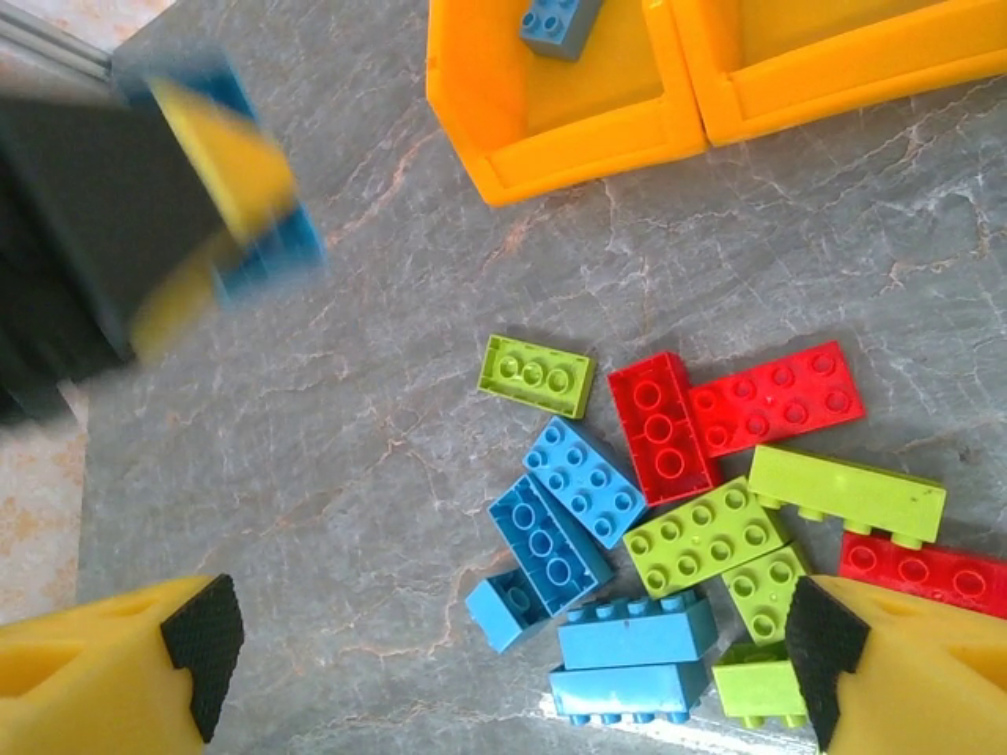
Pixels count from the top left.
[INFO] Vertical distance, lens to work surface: 291 mm
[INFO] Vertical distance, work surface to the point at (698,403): 21 mm
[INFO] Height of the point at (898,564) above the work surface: 21 mm
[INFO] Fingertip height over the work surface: 210 mm
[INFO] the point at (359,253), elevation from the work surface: 0 mm
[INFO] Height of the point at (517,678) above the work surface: 0 mm
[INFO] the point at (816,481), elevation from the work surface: 31 mm
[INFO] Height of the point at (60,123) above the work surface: 240 mm
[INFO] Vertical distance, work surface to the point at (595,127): 45 mm
